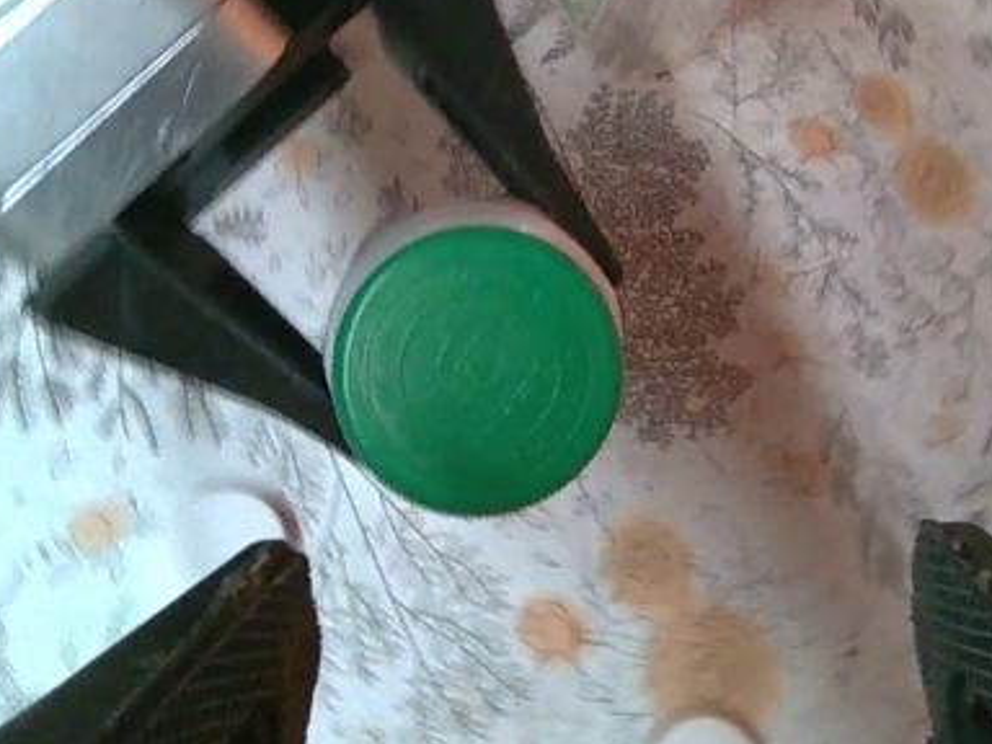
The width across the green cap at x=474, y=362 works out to 38 mm.
